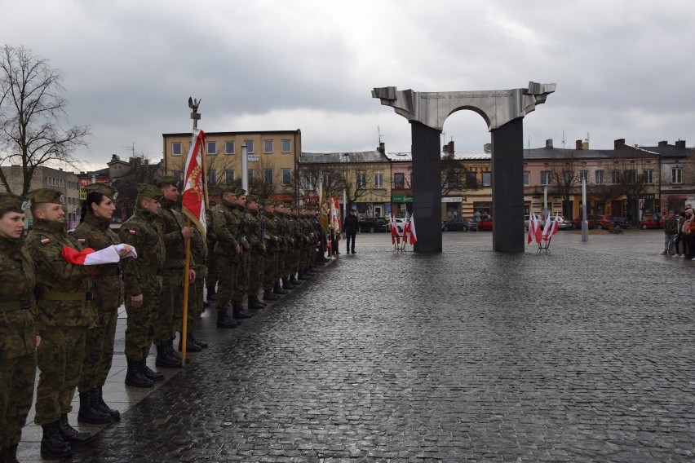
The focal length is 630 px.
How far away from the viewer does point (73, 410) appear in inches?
213

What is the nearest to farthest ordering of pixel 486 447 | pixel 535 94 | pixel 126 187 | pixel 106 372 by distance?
pixel 486 447 < pixel 106 372 < pixel 535 94 < pixel 126 187

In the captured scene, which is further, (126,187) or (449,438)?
(126,187)

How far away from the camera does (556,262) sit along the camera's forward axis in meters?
20.1

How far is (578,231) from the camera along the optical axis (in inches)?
2082

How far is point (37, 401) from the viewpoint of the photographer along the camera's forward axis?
4.32 meters

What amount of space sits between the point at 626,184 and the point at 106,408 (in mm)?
58123

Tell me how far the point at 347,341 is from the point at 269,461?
387 centimetres

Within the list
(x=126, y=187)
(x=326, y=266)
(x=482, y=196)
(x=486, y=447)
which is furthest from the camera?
(x=482, y=196)

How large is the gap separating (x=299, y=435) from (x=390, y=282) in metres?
10.2

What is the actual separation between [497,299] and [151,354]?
644cm

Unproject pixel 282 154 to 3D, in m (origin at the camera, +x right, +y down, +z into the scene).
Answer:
(-6.99, -8.31, 68.12)

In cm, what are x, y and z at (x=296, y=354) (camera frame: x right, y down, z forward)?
(-59, 143, 733)

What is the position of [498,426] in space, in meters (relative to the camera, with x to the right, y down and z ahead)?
(1.14, 1.47, 4.75)

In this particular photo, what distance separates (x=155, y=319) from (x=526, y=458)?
3.85m

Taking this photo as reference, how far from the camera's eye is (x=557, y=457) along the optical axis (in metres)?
4.15

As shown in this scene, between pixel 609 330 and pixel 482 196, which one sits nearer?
pixel 609 330

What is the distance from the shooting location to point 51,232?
4430 millimetres

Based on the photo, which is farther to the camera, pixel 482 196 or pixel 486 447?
pixel 482 196

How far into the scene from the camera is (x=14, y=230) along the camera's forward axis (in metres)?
3.87

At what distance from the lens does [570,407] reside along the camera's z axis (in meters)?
5.18

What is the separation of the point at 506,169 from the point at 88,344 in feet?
73.2

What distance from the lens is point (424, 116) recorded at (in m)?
25.3
